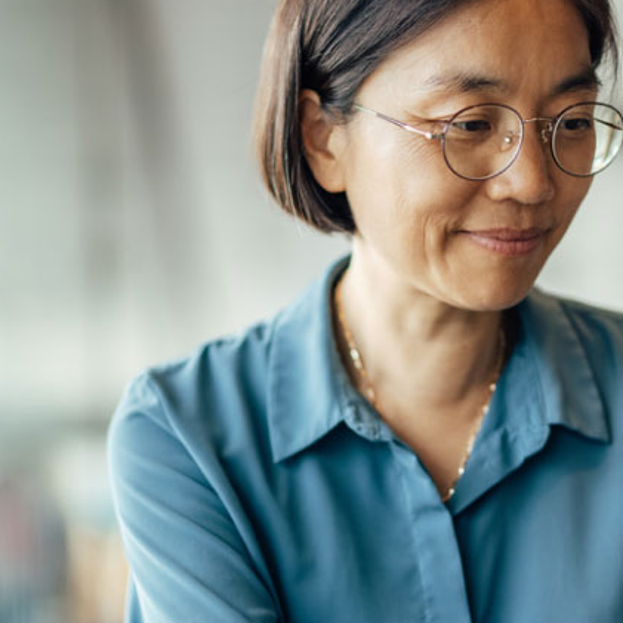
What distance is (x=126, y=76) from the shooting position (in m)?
6.25

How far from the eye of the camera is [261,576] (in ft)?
4.05

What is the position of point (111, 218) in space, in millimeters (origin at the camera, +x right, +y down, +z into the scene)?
(-852, -397, 6571)

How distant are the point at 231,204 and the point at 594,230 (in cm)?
219

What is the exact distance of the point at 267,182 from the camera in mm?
1504

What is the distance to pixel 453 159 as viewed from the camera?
4.08ft

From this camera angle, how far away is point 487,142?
1.25 m

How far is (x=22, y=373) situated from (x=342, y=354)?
10.9ft

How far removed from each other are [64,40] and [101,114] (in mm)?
990

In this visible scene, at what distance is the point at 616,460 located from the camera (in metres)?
1.31

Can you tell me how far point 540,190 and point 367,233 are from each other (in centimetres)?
19

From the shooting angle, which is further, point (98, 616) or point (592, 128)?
point (98, 616)

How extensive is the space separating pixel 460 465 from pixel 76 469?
4.34 m

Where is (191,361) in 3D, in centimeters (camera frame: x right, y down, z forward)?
(-11, 4, 136)

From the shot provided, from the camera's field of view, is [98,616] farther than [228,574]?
Yes

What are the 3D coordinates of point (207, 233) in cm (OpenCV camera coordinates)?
(-66, -50, 985)

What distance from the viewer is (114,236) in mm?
6688

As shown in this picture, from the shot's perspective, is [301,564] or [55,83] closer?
[301,564]

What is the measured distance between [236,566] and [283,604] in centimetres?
8

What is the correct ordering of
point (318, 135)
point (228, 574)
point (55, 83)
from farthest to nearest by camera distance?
point (55, 83) > point (318, 135) > point (228, 574)

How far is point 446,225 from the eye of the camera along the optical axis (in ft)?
4.17

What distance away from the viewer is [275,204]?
1556 millimetres

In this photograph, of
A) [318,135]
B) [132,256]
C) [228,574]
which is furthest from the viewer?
[132,256]
